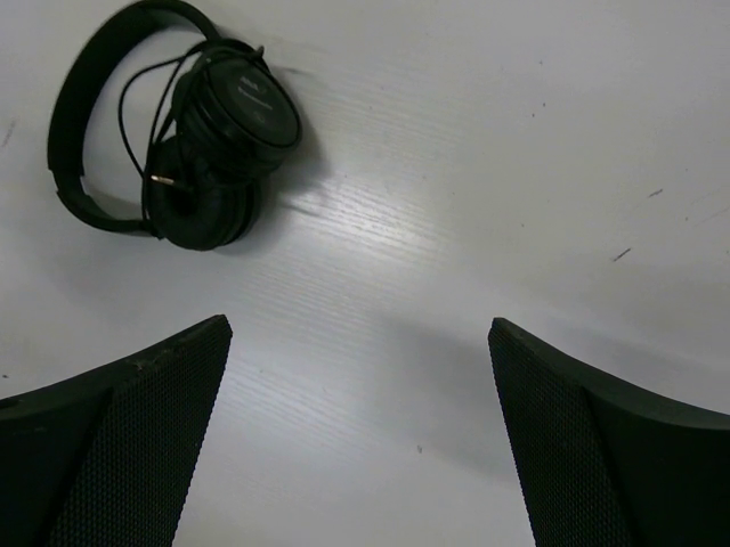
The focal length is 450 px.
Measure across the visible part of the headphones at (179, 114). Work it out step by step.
True size ≈ 13.9 cm
Edge pixels: (112, 232), (223, 38)
Size in the image = √((223 − 112)² + (232 − 38)²) = 224 px
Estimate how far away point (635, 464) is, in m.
0.066
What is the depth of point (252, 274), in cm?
28.9
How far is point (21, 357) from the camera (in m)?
0.333
